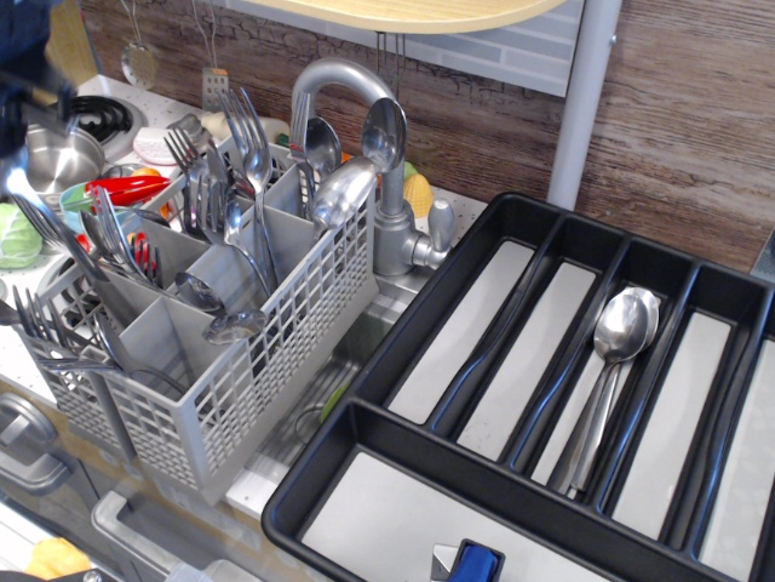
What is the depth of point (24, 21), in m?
0.35
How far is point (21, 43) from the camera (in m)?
0.36
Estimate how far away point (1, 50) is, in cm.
34.7
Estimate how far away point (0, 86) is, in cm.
35.6
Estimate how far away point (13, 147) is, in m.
0.40
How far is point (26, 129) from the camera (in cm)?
39.0
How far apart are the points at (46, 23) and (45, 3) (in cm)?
1.2
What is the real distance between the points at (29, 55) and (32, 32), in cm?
1.3
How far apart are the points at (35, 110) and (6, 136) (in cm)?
4.1
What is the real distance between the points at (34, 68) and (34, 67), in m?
0.001
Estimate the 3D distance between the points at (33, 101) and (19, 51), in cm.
2.4
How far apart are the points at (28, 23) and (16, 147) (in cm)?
7.2
